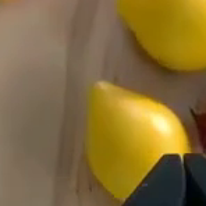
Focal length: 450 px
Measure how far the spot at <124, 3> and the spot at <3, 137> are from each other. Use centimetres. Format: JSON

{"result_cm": 8.5}

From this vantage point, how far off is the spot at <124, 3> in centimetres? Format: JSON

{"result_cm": 20.0}

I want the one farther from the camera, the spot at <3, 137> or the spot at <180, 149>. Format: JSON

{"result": "spot at <3, 137>"}

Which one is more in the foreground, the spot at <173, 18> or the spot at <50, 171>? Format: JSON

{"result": "spot at <173, 18>"}

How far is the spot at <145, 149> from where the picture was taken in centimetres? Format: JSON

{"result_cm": 18.2}

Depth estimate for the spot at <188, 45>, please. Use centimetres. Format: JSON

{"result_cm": 18.9}

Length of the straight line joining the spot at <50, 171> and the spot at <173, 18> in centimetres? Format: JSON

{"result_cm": 9.2}

